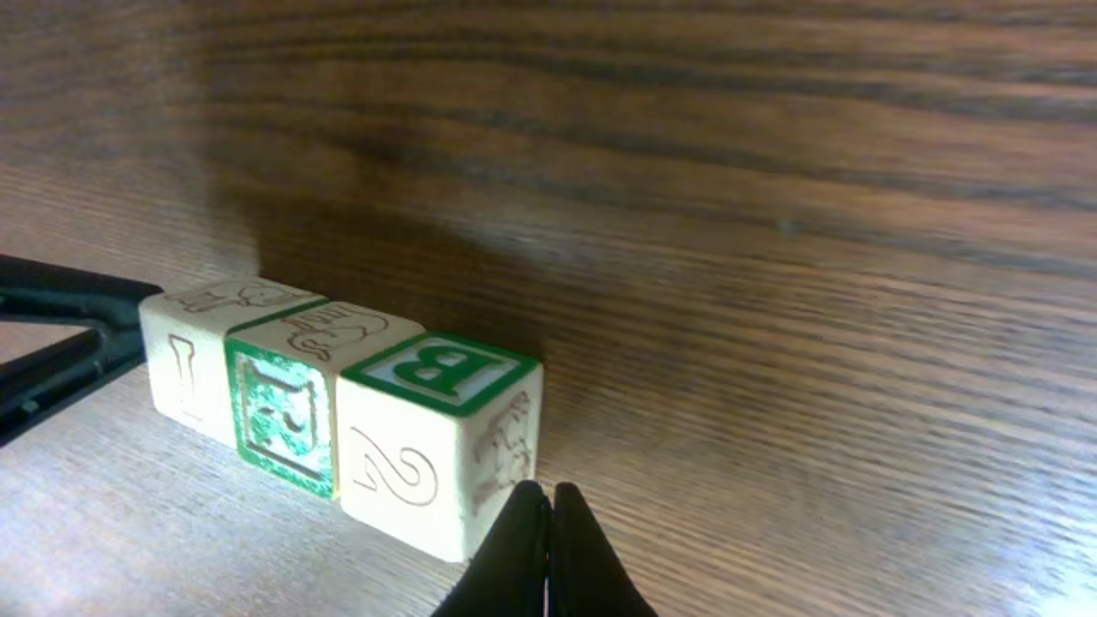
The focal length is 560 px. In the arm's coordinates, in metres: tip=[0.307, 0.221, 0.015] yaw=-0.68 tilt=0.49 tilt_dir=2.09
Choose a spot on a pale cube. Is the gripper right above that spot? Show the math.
Pale cube: pixel (189, 317)
Going straight down, the gripper lands at: (596, 446)
Offset right in the picture ≈ -0.084 m
Offset up in the picture ≈ 0.023 m
Picture right, in the arm's axes = (cos(yaw), sin(yaw)) = (cos(-0.68), sin(-0.68)) = (0.778, -0.629)
Picture up, in the arm's axes = (-sin(yaw), cos(yaw)) = (0.629, 0.778)
Move = offset right × picture right + offset up × picture up = -0.084 × (0.778, -0.629) + 0.023 × (0.629, 0.778) = (-0.051, 0.071) m
Target = tip + move = (0.307, 0.221) + (-0.051, 0.071) = (0.256, 0.292) m
Distance to move = √((-0.051)² + 0.071²) = 0.087 m
Lined up (within 0.02 m)? 0.087 ≥ 0.02, so no
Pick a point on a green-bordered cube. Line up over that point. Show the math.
Green-bordered cube: pixel (439, 400)
Going straight down, the gripper lands at: (596, 446)
Offset right in the picture ≈ -0.020 m
Offset up in the picture ≈ 0.016 m
Picture right, in the arm's axes = (cos(yaw), sin(yaw)) = (cos(-0.68), sin(-0.68)) = (0.778, -0.629)
Picture up, in the arm's axes = (-sin(yaw), cos(yaw)) = (0.629, 0.778)
Move = offset right × picture right + offset up × picture up = -0.020 × (0.778, -0.629) + 0.016 × (0.629, 0.778) = (-0.005, 0.025) m
Target = tip + move = (0.307, 0.221) + (-0.005, 0.025) = (0.302, 0.246) m
Distance to move = √((-0.005)² + 0.025²) = 0.025 m
Lined up before the move (within 0.02 m)? 0.025 ≥ 0.02, so no
